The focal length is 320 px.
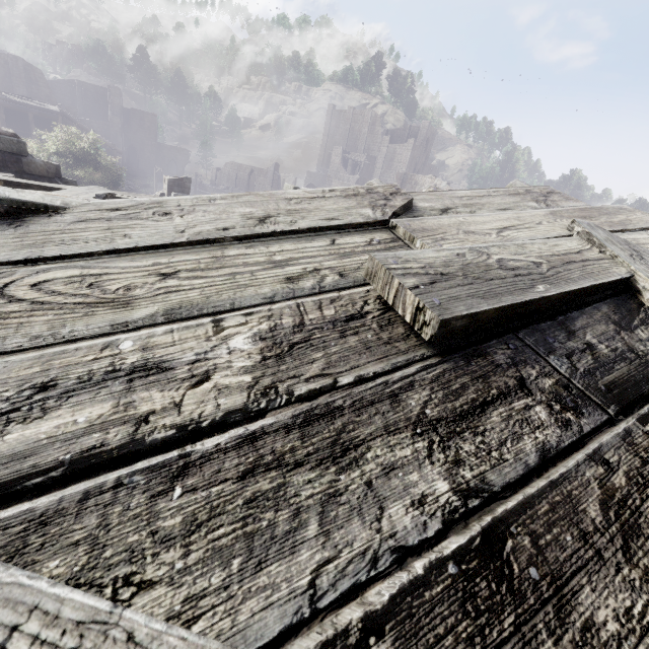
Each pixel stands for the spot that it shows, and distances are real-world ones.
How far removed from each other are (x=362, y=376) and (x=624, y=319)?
6.11ft

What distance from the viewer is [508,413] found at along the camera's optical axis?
135 cm

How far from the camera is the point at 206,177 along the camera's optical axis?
74375 millimetres

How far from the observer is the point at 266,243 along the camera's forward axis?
2.04 metres

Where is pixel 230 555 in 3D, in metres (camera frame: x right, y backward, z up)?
(-0.25, -0.86, -0.61)

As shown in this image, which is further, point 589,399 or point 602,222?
point 602,222

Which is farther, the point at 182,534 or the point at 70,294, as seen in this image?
the point at 70,294

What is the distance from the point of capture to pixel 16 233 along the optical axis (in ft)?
5.46

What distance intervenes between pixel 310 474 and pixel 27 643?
68cm

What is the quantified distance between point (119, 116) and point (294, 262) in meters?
64.8

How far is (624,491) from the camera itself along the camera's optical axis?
1.17 m

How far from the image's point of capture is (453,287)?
1640 mm

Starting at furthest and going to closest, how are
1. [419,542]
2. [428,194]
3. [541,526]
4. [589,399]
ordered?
[428,194] → [589,399] → [541,526] → [419,542]

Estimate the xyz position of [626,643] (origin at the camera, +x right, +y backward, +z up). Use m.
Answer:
(0.79, -0.85, -0.84)

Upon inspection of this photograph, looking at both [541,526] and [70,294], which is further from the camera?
[70,294]

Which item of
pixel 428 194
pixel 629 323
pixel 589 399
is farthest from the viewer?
pixel 428 194

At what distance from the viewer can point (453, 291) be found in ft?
5.27

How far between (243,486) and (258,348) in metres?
0.57

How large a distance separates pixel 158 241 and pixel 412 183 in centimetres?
4330

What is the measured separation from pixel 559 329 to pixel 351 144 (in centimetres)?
7477

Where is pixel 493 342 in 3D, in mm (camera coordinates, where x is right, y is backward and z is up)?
(873, -1679, -92)

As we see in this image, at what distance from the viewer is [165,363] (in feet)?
4.17

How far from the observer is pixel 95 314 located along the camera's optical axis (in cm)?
140
